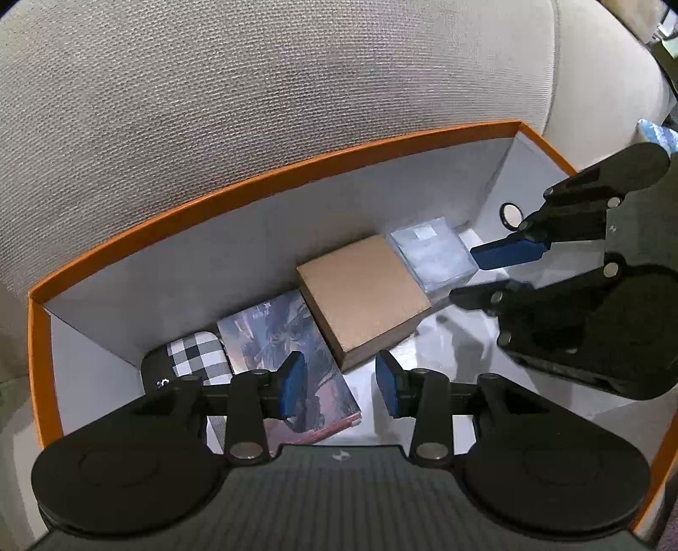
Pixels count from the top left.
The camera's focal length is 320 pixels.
Nearer to camera: the picture-printed flat box located at (x=281, y=328), or the orange box located at (x=271, y=180)?
[1] the picture-printed flat box
[2] the orange box
2
which one is more distant pixel (x=563, y=143) or the grey woven cushion located at (x=254, y=85)
[1] pixel (x=563, y=143)
[2] the grey woven cushion located at (x=254, y=85)
1
Depth to the black-and-white checked case located at (x=199, y=358), please.
[1] 3.9 centimetres
[2] 8.3 centimetres
[3] 1.8 centimetres
[4] 17.7 centimetres
4
The brown cardboard box located at (x=365, y=297) is how far from the camera?
[1] 17.7 centimetres
[2] 27.4 centimetres
1
What's the z-distance of pixel (x=147, y=357) from the camera?
[1] 17.5 centimetres
[2] 33.7 centimetres
[3] 64.9 centimetres
[4] 124.9 centimetres
1
Judging by depth only, is pixel (x=154, y=341) nearer to the viewer than pixel (x=88, y=411)?
[1] Yes
[2] No
2
Depth reading at pixel (x=358, y=325)?
[1] 12.1 centimetres
[2] 17.0 centimetres
[3] 23.8 centimetres
[4] 33.4 centimetres
2
